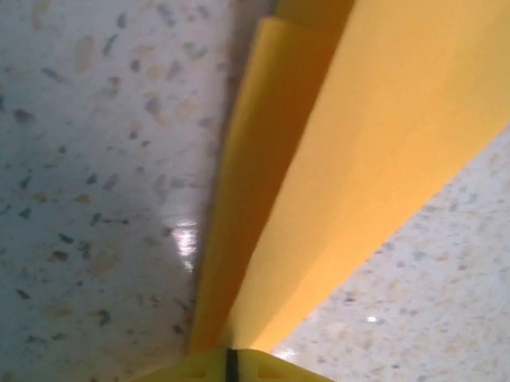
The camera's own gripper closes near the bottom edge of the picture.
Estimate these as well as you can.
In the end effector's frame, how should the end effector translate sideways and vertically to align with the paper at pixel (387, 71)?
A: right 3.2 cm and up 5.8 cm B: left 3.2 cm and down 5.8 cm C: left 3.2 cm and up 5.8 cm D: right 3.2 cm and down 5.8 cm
A
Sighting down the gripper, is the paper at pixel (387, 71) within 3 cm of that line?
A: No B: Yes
A
